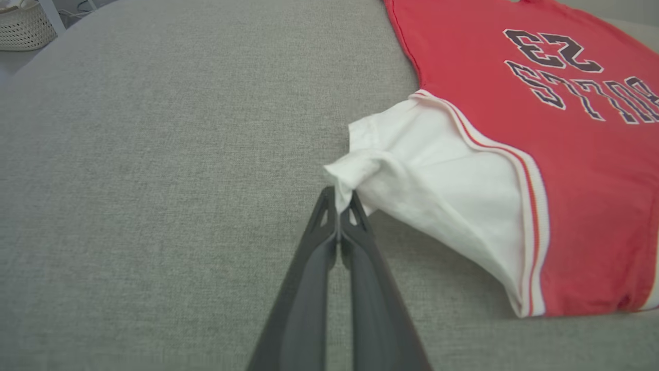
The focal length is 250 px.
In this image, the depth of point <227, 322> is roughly 12.3 centimeters.
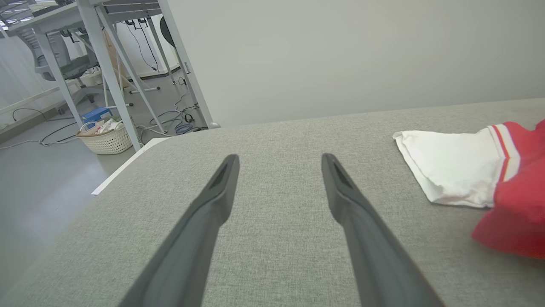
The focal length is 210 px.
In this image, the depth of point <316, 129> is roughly 35.2 centimeters.
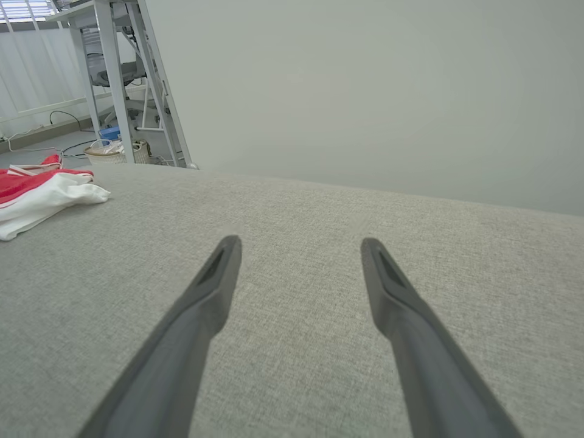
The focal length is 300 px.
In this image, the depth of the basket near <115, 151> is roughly 139.0 centimeters.
